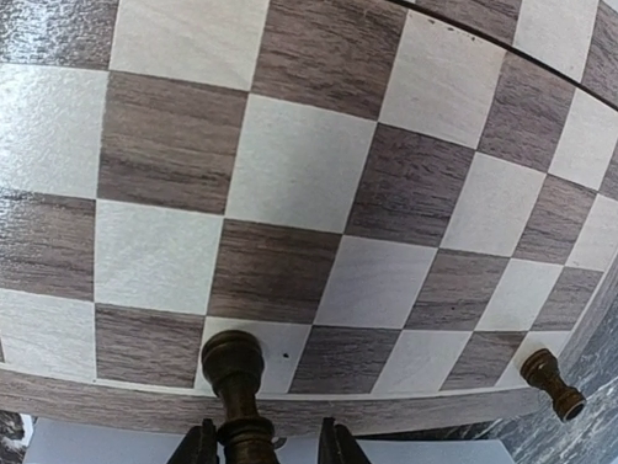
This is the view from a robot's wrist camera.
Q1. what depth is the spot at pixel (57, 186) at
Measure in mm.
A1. 84

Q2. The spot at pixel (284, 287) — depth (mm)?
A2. 111

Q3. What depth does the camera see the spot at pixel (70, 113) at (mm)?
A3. 78

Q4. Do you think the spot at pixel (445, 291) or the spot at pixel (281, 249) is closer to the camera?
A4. spot at pixel (281, 249)

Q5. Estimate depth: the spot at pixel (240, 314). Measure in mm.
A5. 112

